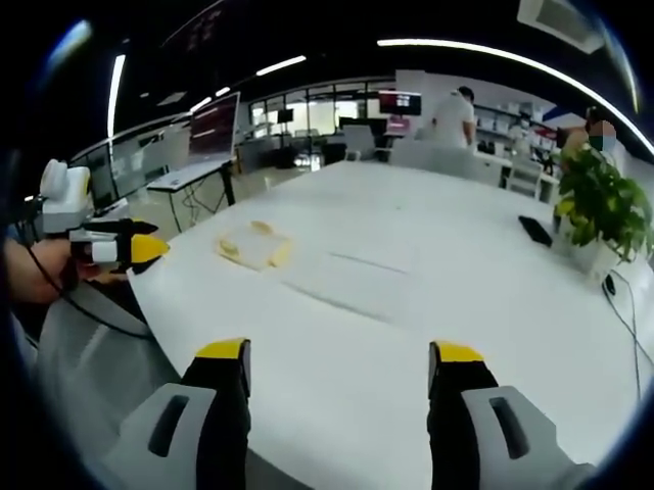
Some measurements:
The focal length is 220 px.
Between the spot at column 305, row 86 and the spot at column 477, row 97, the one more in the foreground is the spot at column 477, row 97.
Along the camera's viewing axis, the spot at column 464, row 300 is 11 in out.
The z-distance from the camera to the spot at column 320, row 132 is 195 in.
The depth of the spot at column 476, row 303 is 11 in.
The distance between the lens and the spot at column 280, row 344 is 9 in.
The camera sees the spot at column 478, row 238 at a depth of 17 in.
